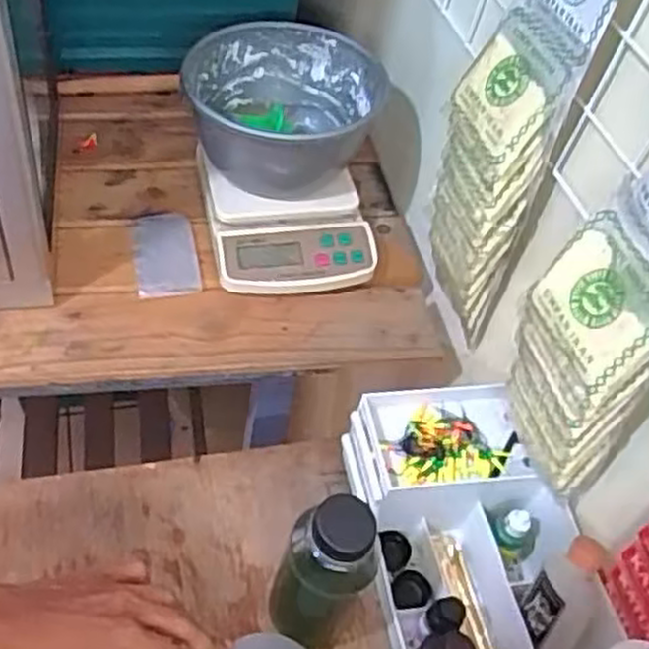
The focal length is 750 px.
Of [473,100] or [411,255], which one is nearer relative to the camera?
[473,100]

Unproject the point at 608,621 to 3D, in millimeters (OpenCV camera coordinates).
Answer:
(197, 209, 581)

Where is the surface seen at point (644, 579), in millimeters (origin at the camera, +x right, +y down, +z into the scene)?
(205, 165, 538)

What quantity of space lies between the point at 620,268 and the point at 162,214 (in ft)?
1.51

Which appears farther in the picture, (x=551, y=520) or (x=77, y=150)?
(x=77, y=150)

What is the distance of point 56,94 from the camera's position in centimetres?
84.8

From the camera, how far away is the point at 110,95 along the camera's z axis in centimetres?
88.8

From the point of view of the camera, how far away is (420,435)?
669 mm

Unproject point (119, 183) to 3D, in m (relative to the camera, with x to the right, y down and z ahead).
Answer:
(-0.230, -0.158, 0.810)

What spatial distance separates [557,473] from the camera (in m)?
0.59

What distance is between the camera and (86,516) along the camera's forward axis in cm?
66.1

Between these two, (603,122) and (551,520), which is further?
(551,520)

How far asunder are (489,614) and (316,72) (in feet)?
1.81

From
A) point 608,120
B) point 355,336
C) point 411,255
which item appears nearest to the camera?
point 608,120

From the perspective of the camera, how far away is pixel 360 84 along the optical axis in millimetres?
785

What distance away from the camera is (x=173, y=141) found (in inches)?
34.23

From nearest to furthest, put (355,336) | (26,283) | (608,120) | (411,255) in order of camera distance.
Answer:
1. (608,120)
2. (26,283)
3. (355,336)
4. (411,255)

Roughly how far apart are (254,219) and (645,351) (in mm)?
399

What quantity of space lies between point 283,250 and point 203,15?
0.36 meters

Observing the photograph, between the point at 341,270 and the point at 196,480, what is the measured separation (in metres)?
0.24

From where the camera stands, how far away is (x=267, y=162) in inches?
27.85

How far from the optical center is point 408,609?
25.71 inches

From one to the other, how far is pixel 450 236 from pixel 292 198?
0.570ft
